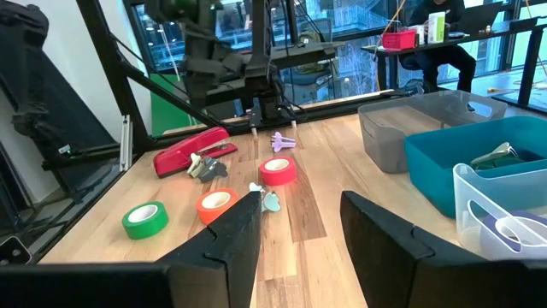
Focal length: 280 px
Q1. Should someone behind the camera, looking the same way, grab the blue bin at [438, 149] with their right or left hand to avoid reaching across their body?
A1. Right.

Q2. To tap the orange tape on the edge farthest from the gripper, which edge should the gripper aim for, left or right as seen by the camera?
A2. Left.

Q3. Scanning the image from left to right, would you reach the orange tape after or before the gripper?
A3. Before.

